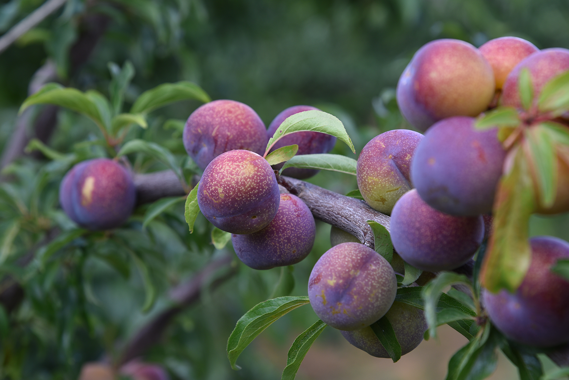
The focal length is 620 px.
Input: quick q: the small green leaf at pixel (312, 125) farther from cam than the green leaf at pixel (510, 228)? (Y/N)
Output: Y.
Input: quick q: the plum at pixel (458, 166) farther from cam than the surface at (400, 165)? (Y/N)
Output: N.
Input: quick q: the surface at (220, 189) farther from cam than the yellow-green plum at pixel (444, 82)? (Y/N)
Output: Y.
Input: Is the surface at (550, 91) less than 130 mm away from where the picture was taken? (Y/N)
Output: N.
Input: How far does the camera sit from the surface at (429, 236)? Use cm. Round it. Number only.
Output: 32
